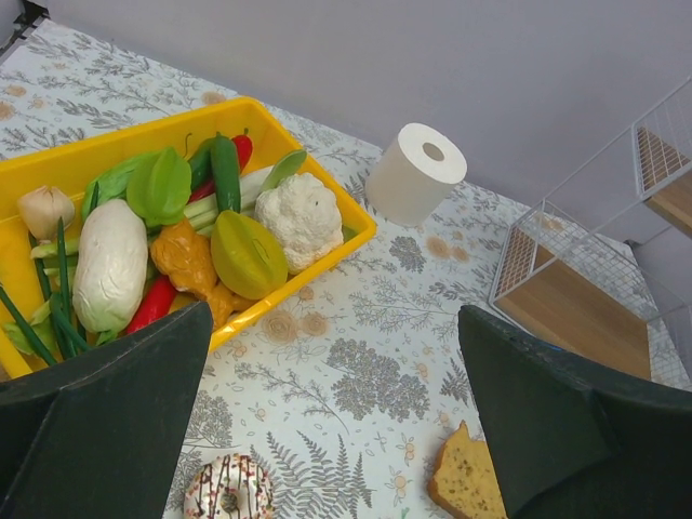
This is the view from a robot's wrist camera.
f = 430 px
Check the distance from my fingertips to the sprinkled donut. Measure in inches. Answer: 10.1
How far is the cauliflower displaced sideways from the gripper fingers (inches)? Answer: left: 1.6
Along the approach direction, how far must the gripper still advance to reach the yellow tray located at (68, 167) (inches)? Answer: 9.7
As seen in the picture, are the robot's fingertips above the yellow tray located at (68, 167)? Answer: no
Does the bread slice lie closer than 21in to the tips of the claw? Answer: yes
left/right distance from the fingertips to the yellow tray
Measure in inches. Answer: left: 10.2
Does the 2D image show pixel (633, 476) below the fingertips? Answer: yes
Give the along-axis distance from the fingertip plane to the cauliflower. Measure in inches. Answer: 9.5
